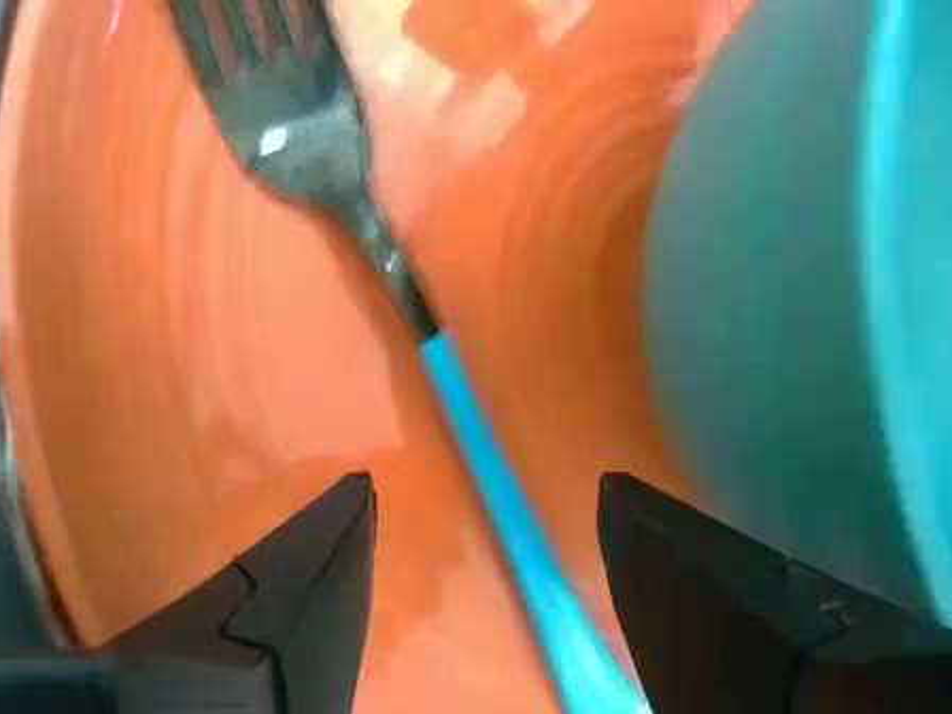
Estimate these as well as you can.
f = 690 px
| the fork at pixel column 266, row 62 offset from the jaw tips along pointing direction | 3 centimeters |
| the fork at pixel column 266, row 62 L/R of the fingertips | Left |
